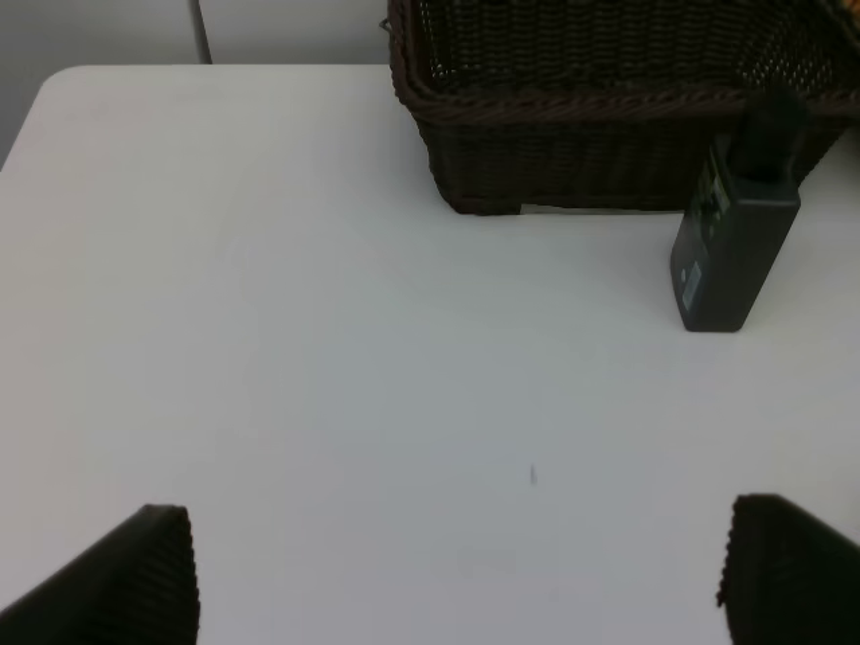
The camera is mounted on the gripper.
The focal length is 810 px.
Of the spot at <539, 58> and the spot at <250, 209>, the spot at <539, 58> is higher.
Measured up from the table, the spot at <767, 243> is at 0.077 m.
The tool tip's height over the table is 0.252 m.
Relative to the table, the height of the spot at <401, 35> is 0.092 m.
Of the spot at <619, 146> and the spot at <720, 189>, the spot at <619, 146> is lower.
